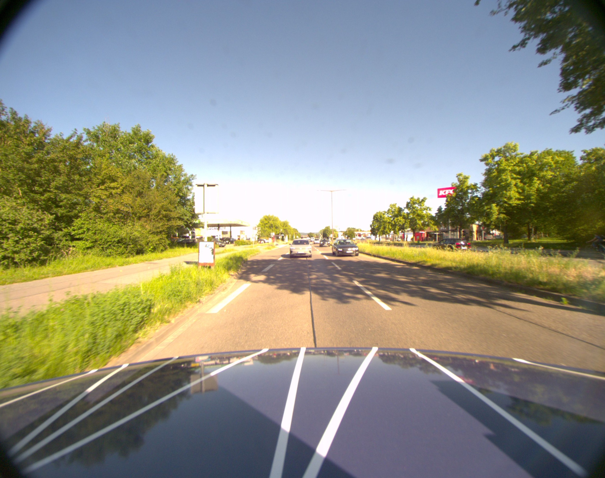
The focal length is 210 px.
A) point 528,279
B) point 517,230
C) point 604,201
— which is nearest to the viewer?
point 528,279

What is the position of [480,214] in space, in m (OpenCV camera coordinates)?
(23.27, -3.52, 28.05)

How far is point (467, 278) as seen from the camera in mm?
7361

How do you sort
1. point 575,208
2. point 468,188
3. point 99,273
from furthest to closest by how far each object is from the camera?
point 468,188 → point 575,208 → point 99,273

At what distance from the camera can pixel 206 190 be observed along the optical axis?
8888 mm

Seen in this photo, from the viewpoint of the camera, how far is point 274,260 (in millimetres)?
16935

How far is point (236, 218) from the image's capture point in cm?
4744

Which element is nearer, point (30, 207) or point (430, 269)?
point (430, 269)

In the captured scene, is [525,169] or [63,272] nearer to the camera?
[63,272]

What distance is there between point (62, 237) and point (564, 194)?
4458 cm

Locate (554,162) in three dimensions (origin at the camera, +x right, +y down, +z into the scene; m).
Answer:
(28.74, -9.04, 24.31)

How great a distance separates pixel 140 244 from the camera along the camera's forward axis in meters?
15.2

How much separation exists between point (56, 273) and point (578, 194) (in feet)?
137

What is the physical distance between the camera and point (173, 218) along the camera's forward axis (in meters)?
21.0

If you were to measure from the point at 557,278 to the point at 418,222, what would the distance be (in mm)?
45216

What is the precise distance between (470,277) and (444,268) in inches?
62.2

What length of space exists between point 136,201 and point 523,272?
24328 mm

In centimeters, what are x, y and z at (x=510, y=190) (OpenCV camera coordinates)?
(2499, -620, 2569)

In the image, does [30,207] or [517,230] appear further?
[517,230]

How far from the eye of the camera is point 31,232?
864cm

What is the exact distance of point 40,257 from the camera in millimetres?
8955

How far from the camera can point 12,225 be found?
8101 mm

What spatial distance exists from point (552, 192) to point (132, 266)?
139 ft
